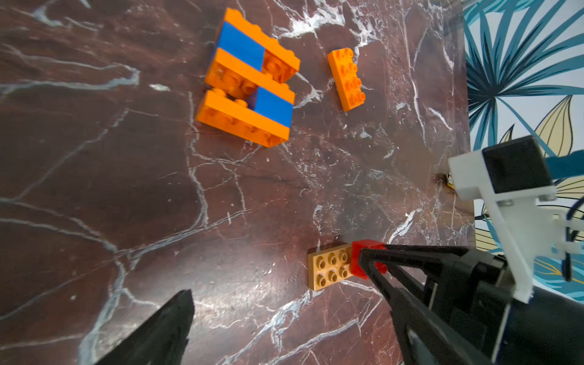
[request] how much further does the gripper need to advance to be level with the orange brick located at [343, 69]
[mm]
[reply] 200 mm
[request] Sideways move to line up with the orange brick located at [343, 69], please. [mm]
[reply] right: 60 mm
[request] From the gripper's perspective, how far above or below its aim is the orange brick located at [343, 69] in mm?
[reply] up: 90 mm
